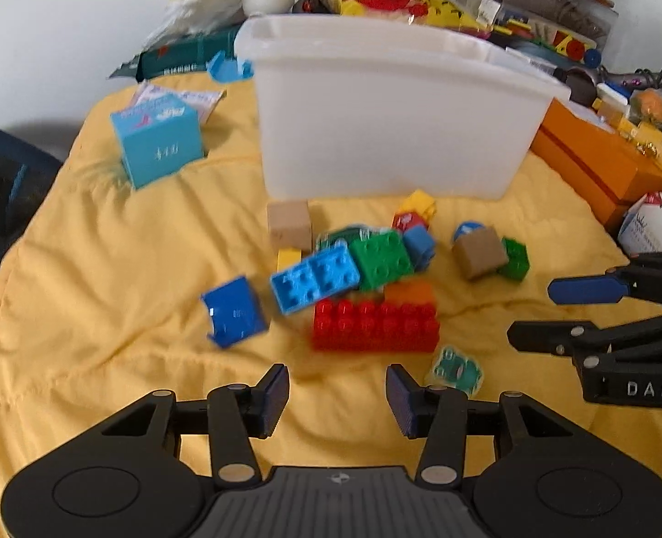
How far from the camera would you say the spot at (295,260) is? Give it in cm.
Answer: Its depth is about 22.3 cm.
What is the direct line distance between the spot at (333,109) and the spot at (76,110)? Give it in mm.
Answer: About 771 mm apart.
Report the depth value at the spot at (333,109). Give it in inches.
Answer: I'd estimate 8.7 in.
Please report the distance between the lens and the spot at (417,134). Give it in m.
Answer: Somewhere near 0.244 m.
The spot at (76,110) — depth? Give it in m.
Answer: 0.592 m.
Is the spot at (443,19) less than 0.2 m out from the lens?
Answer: No
